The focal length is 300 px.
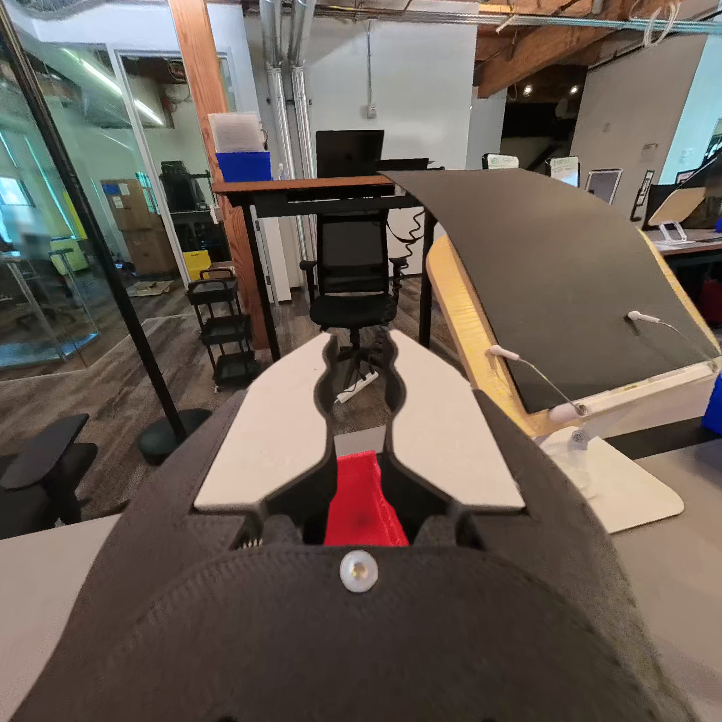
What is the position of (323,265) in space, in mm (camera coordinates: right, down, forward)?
(-249, -628, 1996)

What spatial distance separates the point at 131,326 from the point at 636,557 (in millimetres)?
1688

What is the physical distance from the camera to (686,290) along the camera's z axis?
262.0 centimetres

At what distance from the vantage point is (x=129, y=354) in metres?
2.745

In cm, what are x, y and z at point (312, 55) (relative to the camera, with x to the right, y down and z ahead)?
(-54.0, -338.5, 336.0)

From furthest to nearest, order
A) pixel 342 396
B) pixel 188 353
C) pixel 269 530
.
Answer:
pixel 188 353 > pixel 342 396 > pixel 269 530

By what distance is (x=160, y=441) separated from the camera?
154.5 cm

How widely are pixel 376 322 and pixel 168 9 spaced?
332.2cm

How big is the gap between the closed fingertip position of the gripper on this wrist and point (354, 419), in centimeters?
162.3

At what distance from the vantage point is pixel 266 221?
340.9 centimetres

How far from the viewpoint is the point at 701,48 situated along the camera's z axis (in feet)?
14.136

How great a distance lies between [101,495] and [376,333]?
2176 mm

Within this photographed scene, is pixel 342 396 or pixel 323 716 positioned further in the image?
pixel 342 396

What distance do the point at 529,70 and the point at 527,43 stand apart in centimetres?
34.3

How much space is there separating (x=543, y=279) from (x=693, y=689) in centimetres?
37.4

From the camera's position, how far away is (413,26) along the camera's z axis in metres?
3.472

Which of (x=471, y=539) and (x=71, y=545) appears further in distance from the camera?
(x=71, y=545)

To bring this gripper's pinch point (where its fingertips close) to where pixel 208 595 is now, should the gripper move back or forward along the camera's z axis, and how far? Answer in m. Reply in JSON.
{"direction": "back", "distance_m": 0.096}

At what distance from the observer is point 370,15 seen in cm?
320.8

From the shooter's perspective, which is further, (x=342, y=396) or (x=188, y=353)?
(x=188, y=353)

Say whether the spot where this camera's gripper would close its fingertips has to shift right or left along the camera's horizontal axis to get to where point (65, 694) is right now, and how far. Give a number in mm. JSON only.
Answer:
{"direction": "left", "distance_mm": 39}

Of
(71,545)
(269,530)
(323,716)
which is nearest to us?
(323,716)

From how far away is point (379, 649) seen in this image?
41 millimetres

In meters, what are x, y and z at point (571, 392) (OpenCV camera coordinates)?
(0.207, 0.031, 0.298)

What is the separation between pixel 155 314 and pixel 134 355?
4.530ft

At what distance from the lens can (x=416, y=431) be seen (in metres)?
0.079

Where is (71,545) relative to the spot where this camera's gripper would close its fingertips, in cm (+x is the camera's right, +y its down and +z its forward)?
(-41.6, 27.6, 29.2)
